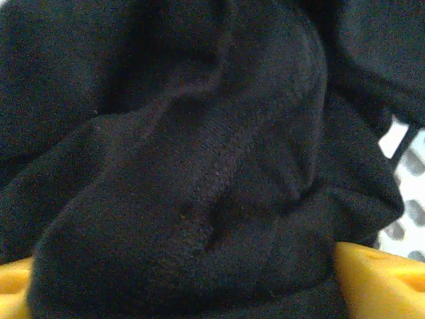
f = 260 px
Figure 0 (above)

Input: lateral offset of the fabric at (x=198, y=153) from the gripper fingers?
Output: 5 mm left.
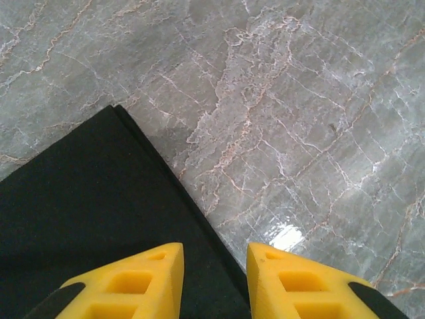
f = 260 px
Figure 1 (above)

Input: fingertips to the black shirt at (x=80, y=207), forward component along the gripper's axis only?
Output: 40 mm.
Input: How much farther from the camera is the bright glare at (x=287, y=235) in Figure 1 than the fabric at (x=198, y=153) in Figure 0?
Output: 87 mm.
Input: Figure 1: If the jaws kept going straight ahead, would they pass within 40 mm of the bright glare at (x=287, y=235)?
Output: No.
